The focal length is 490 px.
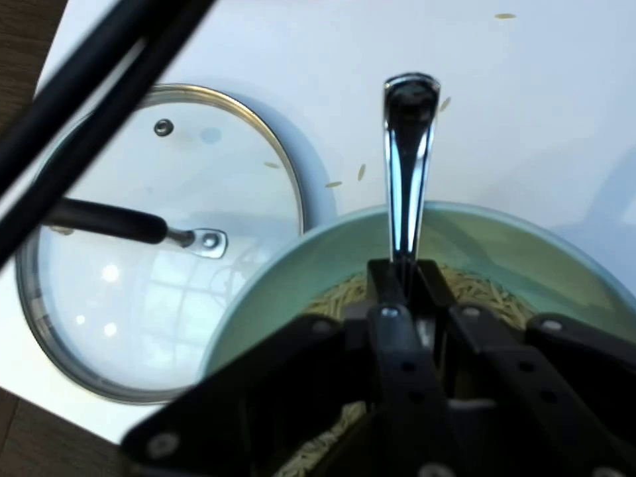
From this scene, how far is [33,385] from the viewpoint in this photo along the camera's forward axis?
0.27 meters

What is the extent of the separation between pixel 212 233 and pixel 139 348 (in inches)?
3.16

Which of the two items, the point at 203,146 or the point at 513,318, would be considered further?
the point at 203,146

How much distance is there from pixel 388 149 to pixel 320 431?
0.09m

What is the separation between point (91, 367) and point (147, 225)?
0.355 feet

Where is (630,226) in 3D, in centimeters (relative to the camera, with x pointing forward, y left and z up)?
(21.3, -13.5, 0.5)

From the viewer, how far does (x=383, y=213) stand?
17.5 cm

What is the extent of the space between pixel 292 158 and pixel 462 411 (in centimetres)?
18.1

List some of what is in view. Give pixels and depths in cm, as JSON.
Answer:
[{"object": "desk", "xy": [547, 106], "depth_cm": 22.9}, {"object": "spoon", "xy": [405, 165], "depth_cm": 15.7}, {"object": "bowl", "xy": [566, 278], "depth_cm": 17.6}]

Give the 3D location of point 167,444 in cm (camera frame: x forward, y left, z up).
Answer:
(8.4, 2.6, -3.6)

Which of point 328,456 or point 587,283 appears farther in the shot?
point 587,283

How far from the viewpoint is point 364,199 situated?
242 millimetres

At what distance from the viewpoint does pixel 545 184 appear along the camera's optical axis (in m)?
0.22

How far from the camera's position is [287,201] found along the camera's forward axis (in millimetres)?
248

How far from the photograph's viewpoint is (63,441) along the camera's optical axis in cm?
101.2

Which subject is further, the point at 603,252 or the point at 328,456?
the point at 603,252

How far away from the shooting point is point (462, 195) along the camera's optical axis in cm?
23.1

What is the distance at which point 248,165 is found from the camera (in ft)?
0.84
